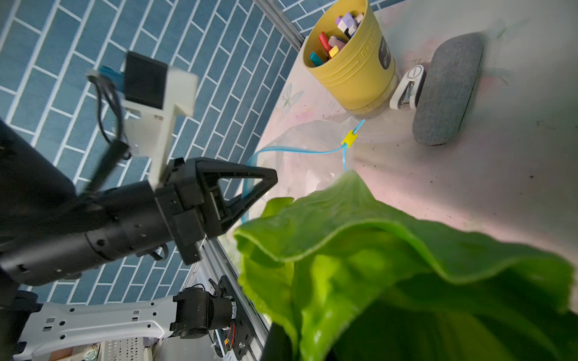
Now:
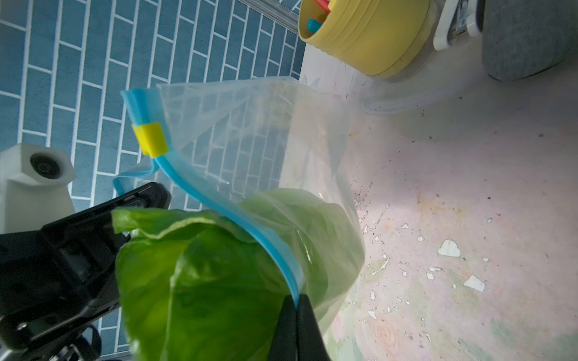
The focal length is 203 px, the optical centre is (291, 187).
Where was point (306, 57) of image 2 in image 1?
[294, 68]
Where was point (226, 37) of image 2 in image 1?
[226, 21]
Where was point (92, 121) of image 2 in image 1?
[59, 51]
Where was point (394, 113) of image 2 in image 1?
[355, 141]
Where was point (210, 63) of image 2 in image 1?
[205, 40]
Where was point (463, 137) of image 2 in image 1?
[393, 171]
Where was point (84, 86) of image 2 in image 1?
[58, 11]
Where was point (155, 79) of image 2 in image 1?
[145, 34]
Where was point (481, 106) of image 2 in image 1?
[407, 155]
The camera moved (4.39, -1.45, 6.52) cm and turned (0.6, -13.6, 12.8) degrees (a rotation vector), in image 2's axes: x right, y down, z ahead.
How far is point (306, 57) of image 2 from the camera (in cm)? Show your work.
Same point in image 1: (294, 68)
Lens distortion: small, but non-square pixels can throw off triangulation
Estimated depth ≈ 59.5 cm
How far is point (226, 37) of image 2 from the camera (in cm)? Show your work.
Same point in image 1: (226, 21)
Lens distortion: small, but non-square pixels can throw off triangulation
Estimated depth ≈ 56.3 cm
